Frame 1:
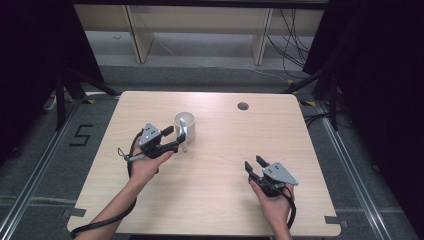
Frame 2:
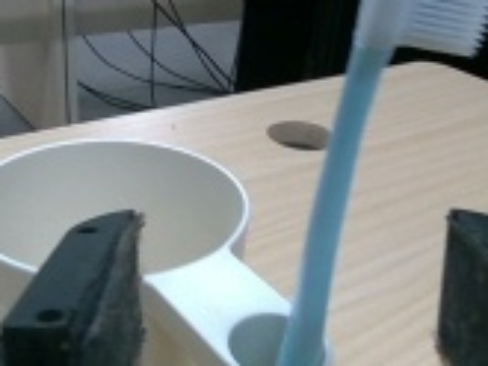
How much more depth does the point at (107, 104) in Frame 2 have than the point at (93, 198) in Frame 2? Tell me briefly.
About 1.599 metres further away.
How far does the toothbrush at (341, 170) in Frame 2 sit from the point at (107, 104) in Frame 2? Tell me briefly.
About 1.760 metres, straight-line.
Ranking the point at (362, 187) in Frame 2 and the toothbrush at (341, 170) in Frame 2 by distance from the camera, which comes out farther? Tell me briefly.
The point at (362, 187) in Frame 2 is further.
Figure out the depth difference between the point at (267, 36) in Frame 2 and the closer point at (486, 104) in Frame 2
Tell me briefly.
About 0.842 metres.
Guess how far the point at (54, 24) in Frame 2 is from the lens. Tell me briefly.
Its depth is about 1.459 metres.
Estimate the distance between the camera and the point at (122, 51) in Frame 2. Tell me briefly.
Looks like 2.023 metres.
